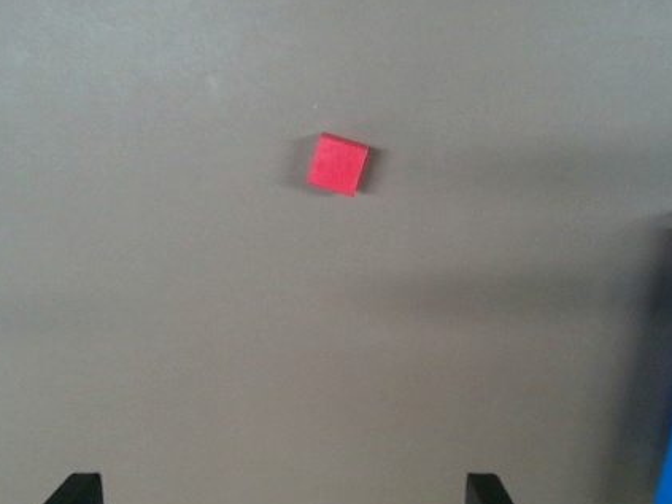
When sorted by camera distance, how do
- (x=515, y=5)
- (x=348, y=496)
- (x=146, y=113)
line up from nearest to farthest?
(x=515, y=5) → (x=146, y=113) → (x=348, y=496)

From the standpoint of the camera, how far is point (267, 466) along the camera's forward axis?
0.532 m

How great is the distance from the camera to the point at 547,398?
505mm

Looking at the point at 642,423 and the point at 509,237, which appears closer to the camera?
the point at 509,237

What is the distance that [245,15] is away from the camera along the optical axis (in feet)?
1.458

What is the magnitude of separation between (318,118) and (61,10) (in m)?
0.202

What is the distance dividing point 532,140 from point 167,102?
0.891 feet

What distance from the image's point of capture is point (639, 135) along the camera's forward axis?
0.453 m

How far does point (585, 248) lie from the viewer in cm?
47.4

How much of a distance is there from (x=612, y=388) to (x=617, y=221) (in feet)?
0.455

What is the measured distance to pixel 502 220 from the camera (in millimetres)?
472

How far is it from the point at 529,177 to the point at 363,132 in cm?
12.9

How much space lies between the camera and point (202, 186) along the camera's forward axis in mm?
476

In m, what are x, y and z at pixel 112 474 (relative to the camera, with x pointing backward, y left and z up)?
(-0.542, 0.203, -0.201)

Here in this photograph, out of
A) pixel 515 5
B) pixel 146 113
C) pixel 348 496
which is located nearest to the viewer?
pixel 515 5

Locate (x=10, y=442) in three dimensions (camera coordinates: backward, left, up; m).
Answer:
(-0.539, 0.294, -0.172)

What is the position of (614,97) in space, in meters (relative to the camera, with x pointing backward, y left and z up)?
(-0.447, -0.199, 0.110)

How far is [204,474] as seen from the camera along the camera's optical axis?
538mm

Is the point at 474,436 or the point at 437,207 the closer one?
the point at 437,207

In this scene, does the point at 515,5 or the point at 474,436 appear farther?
the point at 474,436

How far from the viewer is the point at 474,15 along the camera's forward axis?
0.438 m

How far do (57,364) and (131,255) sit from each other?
122 millimetres

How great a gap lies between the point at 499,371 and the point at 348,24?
29.3cm
